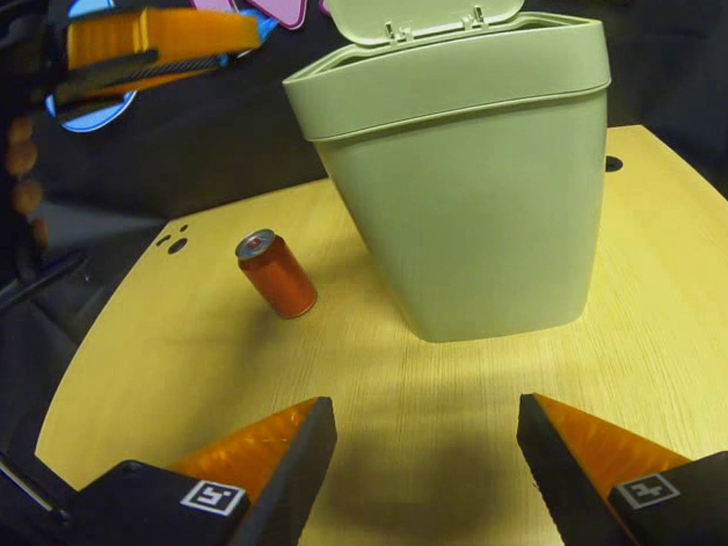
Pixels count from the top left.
**So how far away from us is the pale green garbage bin located at [466, 180] in this picture? In centimeters, please.**
Approximately 20.1 cm.

**So how far away from us is the point at [234, 64] in this picture? In centimeters, please.**
Approximately 46.9 cm.

**So how far away from us is the wooden table located at [699, 332] in this picture? In centimeters, please.**
Approximately 22.7 cm.

**So how far away from us is the point at [366, 441] in this picture? In centimeters, please.**
Approximately 30.0 cm.

